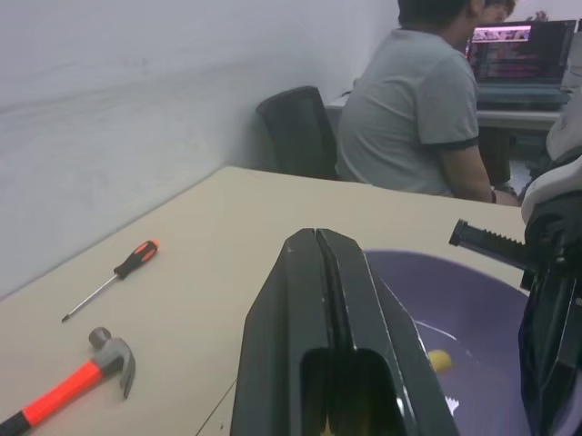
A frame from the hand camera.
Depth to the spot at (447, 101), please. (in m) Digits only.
0.803

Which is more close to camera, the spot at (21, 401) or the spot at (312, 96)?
spot at (21, 401)

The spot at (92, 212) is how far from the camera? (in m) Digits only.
0.611

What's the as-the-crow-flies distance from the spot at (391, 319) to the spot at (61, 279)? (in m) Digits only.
0.582

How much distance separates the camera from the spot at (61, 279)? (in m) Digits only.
0.521

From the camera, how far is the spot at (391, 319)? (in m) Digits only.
0.064

